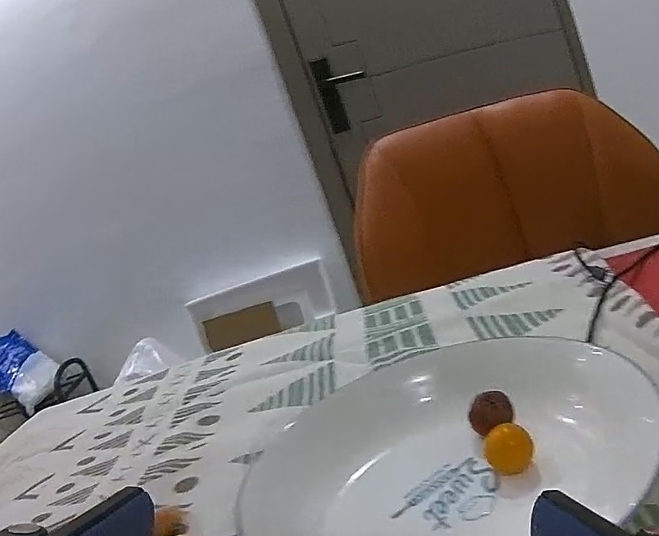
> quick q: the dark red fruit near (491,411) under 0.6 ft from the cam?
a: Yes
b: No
b
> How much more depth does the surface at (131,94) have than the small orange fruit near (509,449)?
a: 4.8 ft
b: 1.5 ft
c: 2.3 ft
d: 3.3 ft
a
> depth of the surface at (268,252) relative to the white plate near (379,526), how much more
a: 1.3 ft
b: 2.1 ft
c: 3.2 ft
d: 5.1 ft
d
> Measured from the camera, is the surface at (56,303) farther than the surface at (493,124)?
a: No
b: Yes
b
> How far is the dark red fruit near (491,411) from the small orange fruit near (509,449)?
0.1 ft
